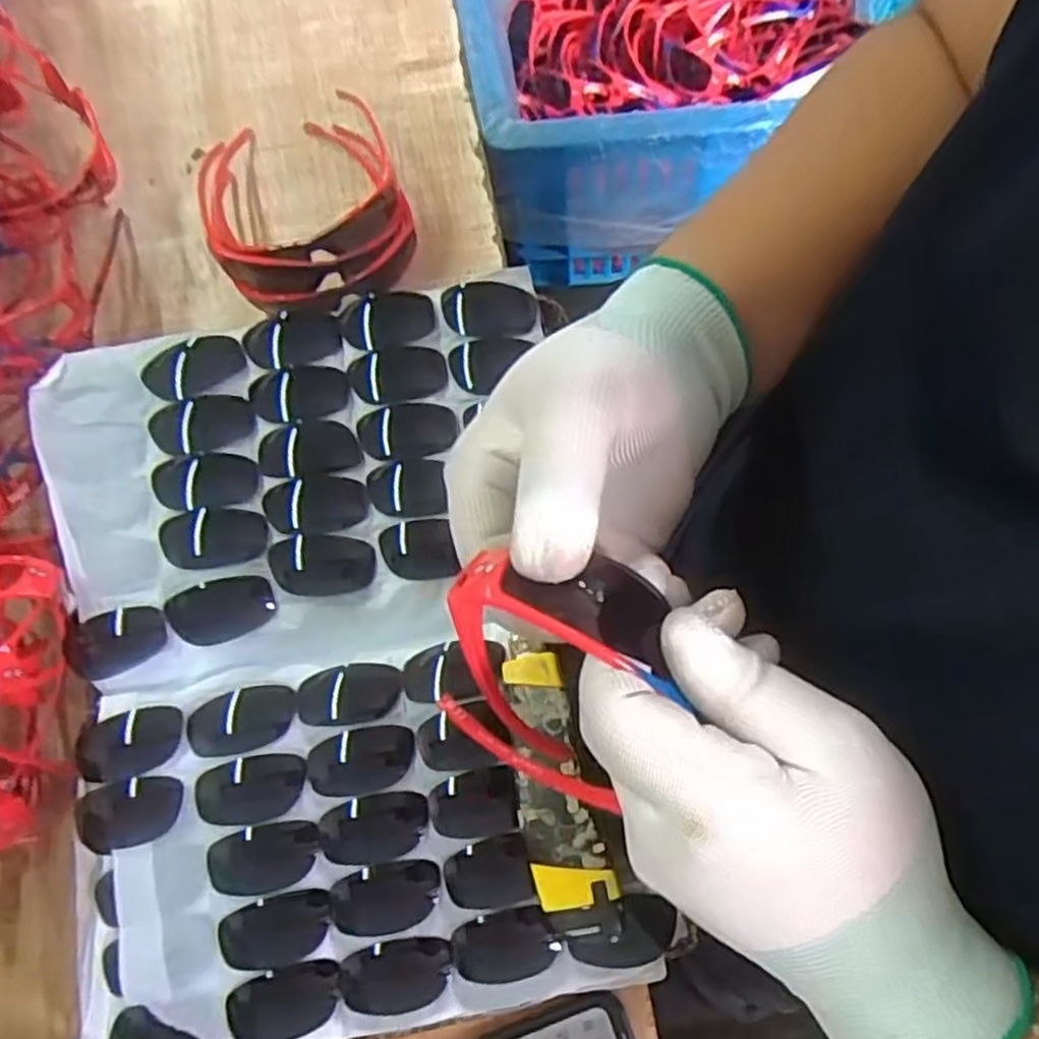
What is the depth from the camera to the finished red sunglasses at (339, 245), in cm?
51.2
